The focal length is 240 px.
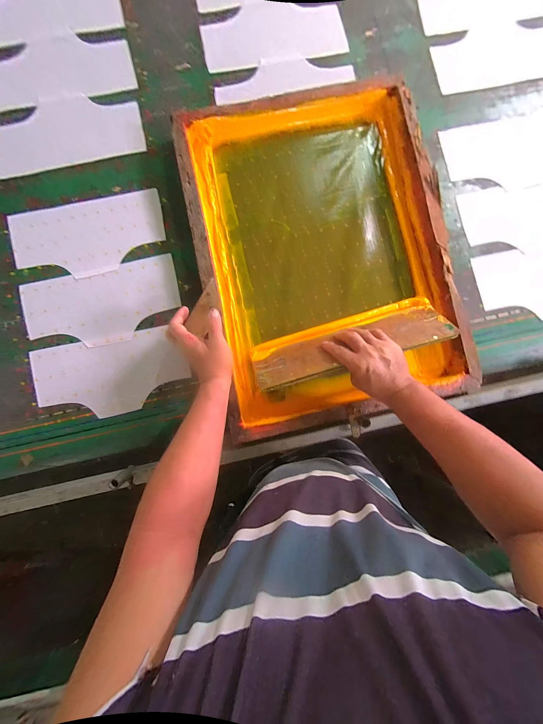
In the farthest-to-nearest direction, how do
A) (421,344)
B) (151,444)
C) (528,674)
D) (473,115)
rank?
(473,115) > (151,444) > (421,344) > (528,674)

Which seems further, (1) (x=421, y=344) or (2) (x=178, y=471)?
(1) (x=421, y=344)

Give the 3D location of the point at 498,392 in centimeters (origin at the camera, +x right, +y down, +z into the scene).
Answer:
(52.0, 6.9, 54.7)

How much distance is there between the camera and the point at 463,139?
22.36 inches

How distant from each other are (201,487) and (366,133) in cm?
81.3

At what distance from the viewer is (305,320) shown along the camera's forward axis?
529mm

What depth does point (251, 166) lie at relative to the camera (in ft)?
1.78

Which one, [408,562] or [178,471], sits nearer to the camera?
[408,562]

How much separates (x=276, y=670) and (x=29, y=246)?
2.725 feet

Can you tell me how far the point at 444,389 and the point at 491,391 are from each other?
16.9cm

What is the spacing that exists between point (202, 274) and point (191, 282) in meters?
0.07

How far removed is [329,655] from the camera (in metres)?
0.17

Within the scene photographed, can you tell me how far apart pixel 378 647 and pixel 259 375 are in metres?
0.34

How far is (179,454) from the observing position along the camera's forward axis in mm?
349

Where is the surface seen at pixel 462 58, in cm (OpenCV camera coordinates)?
(46.7, -74.2, 58.4)

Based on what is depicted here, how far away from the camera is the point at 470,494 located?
0.33m

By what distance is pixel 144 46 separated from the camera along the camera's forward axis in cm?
57.1

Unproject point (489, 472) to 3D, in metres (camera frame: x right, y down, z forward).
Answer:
(0.285, 0.144, 0.313)

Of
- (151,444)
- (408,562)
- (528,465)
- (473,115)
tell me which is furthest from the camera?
(473,115)

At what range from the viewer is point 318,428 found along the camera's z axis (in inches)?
19.67

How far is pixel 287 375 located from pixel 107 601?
358mm

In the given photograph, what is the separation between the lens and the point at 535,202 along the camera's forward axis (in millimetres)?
563

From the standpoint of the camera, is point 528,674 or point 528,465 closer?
point 528,674
